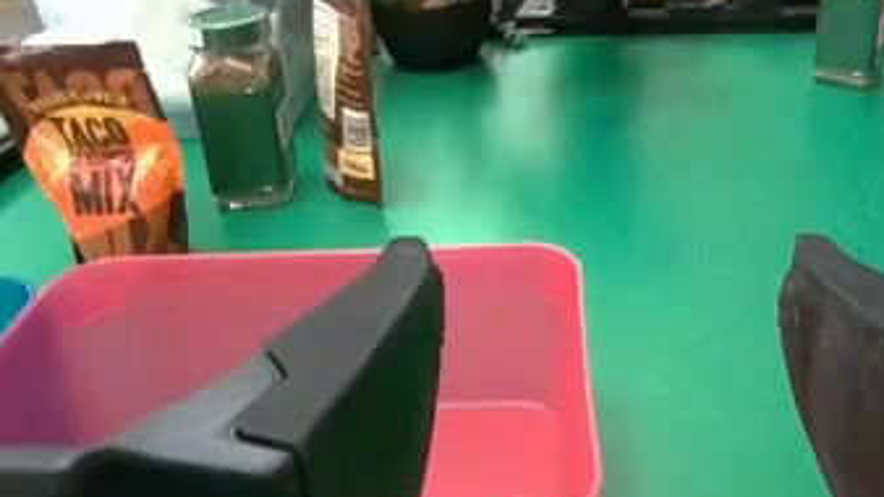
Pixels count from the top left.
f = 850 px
### Report the distance the reddish-brown packet at (71, 92) lies ahead of the fingertips along the gripper's heading.
Approx. 271 mm.

### Along the approach direction, how far must the gripper still advance to reach the dark green jar at (236, 77)?
Approx. 339 mm.

### Is the reddish-brown packet at (71, 92) on the left or right of the gripper as seen in the photo?
Left.

### How much do the fingers need to go left or right to get in line with the dark green jar at (236, 77)?
169 mm to the left.

